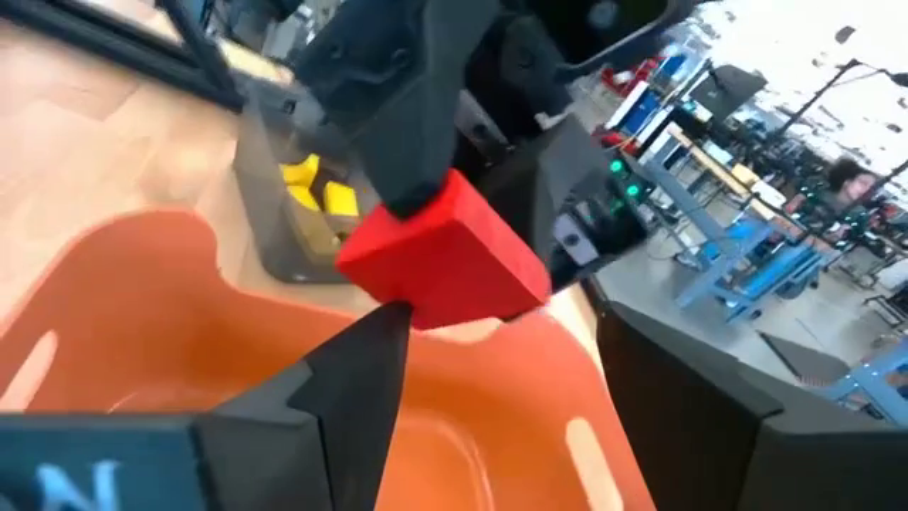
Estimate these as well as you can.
Query: What's the approach-axis offset to the yellow arched block at pixel (342, 193) from the fingertips?
Result: 35.9 cm
Query: From fingertips to the orange tub at pixel (134, 334), what's the distance?
Result: 19.8 cm
Query: What's the depth of the red block at pixel (446, 261) in this frame?
Result: 8.6 cm
Query: Sideways adjustment for the red block at pixel (446, 261)?
Result: 1.2 cm left
Query: How far should you strafe to line up with the yellow arched block at pixel (342, 193)?
Result: 12.4 cm left
Query: End effector frame, image vertical: up or down toward the red block at pixel (446, 261)?
Result: Up
